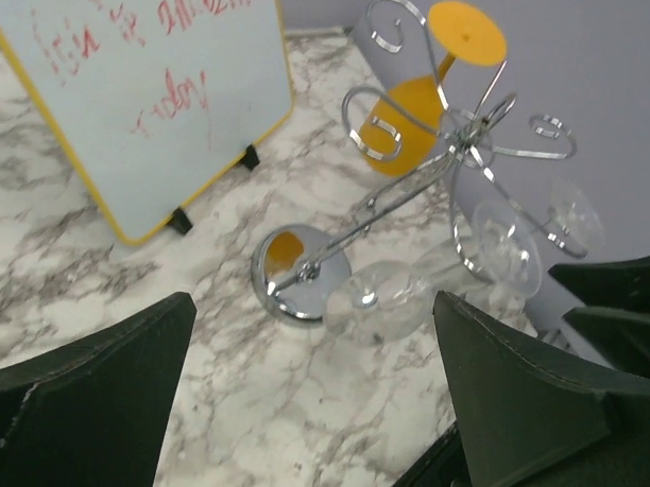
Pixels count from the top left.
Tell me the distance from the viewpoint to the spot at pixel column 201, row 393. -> Roughly 463 millimetres.
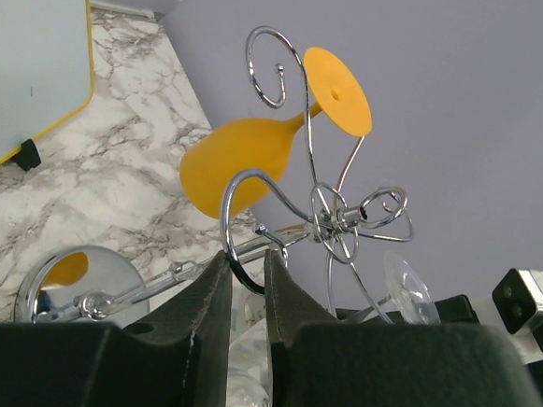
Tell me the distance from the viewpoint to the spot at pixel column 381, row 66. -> Roughly 603 millimetres.
